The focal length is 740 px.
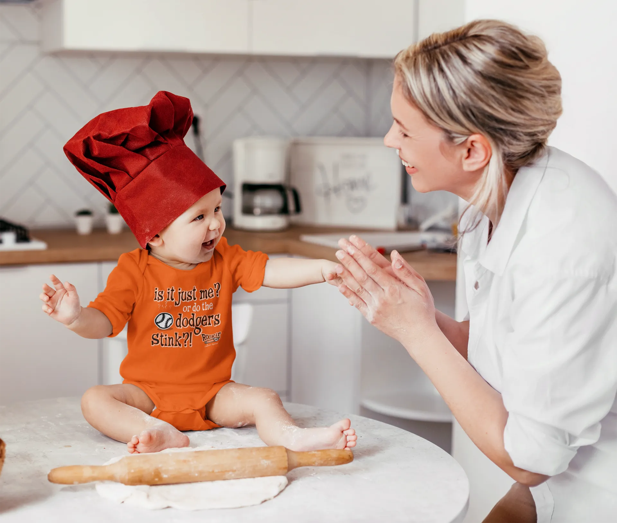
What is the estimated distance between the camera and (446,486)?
3.38ft

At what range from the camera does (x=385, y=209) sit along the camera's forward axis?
9.27 feet

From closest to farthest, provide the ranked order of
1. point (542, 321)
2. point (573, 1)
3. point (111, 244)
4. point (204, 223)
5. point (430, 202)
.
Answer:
point (542, 321) < point (204, 223) < point (573, 1) < point (111, 244) < point (430, 202)

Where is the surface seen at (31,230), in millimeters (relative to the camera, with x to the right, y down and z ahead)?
(-1029, -115, 2754)

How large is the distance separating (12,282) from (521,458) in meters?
1.70

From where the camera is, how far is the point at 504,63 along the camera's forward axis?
107 centimetres

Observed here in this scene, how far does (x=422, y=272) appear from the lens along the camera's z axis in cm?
215

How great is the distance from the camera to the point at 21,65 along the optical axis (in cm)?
268

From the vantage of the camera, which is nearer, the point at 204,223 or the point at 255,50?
the point at 204,223

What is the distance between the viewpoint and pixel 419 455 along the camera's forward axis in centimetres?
114

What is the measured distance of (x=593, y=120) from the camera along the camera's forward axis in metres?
1.57

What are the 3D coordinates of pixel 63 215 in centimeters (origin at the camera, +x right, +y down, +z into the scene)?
(-93, -17, 282)

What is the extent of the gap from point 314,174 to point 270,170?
23 centimetres

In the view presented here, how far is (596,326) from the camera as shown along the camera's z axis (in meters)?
1.05

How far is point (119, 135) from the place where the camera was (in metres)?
1.20

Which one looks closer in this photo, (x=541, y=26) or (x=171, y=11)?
(x=541, y=26)

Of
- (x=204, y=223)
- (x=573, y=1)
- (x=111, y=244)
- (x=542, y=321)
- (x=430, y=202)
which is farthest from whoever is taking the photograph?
(x=430, y=202)

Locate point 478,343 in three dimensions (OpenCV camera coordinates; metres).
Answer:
(0.29, 0.14, 1.28)

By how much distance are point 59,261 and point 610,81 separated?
1626 millimetres

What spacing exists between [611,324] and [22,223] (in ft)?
7.41

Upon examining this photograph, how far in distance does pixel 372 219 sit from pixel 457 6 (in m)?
0.83

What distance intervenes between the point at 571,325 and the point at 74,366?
5.66 ft

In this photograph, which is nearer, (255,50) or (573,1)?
(573,1)
